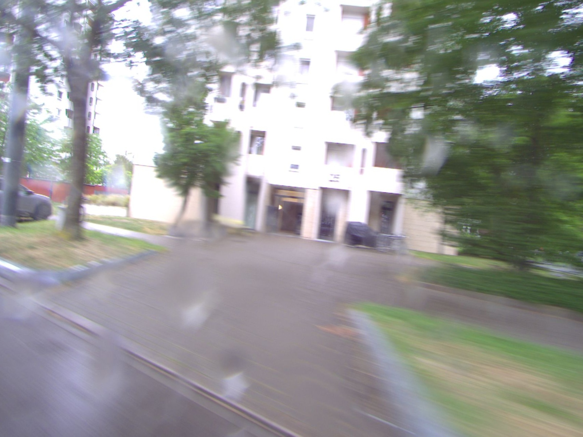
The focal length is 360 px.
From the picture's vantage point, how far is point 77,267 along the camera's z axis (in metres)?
6.55

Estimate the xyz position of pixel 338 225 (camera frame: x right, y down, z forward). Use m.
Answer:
(2.95, 0.44, 22.06)

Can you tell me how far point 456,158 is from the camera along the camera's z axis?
26.4ft

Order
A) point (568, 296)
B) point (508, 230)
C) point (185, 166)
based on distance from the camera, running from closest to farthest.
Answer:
point (568, 296) < point (508, 230) < point (185, 166)

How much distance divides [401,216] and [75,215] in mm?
15917

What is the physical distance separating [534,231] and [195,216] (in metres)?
17.3

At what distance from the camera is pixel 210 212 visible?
2152 cm

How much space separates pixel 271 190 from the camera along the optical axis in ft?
77.3

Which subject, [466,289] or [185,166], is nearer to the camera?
[466,289]

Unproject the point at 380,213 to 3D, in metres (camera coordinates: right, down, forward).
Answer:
(5.53, -0.27, 21.83)

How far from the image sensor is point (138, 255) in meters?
8.73

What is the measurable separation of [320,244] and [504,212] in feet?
33.9

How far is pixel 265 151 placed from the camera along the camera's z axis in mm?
21491

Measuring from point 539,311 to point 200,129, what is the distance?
13.7m

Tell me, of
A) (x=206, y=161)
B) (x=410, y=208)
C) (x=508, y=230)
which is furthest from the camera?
(x=410, y=208)

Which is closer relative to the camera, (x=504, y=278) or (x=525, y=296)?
(x=525, y=296)

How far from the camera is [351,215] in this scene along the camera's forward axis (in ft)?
68.6

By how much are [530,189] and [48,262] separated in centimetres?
965

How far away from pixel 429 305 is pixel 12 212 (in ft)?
38.6

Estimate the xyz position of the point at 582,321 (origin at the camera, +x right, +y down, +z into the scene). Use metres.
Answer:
(5.70, 1.93, 6.66)

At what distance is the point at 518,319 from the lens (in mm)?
6374

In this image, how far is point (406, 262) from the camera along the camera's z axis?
14.0 metres

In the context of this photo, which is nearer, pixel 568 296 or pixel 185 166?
pixel 568 296
